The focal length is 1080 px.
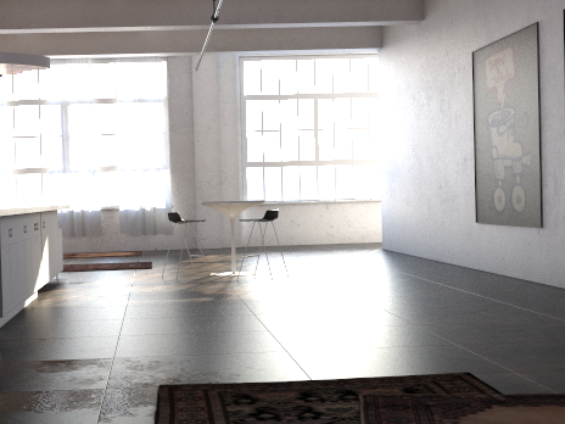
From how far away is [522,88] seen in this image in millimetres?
11760

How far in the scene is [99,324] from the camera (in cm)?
861

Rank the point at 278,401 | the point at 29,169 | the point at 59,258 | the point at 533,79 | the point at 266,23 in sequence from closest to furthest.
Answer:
the point at 278,401 → the point at 533,79 → the point at 59,258 → the point at 266,23 → the point at 29,169

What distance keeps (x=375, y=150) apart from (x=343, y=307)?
12555mm

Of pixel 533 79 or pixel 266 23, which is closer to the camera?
pixel 533 79

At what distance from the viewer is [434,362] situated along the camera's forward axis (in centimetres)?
632

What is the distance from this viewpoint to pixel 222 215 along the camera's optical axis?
21138 millimetres

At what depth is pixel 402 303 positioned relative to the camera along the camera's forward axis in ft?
31.7

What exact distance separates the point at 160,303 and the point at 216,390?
4.82 meters

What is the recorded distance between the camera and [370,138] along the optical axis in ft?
71.3

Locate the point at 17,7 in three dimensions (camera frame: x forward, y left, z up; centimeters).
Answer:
(1515, 376, 289)

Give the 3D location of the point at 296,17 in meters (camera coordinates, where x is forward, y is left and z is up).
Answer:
(15.63, -0.19, 2.80)

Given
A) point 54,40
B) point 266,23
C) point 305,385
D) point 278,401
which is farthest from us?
point 54,40

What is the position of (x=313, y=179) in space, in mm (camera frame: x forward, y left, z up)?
(21623, -610, 641)

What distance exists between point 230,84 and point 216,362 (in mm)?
15038

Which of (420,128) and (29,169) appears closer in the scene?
(420,128)

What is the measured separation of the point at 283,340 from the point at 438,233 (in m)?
8.27

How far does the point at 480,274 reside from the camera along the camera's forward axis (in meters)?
12.7

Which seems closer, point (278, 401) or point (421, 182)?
point (278, 401)

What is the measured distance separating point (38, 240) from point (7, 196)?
9.86 metres

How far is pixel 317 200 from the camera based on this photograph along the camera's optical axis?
21.6 meters

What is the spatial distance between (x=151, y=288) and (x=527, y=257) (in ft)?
13.5

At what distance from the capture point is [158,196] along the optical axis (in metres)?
20.9
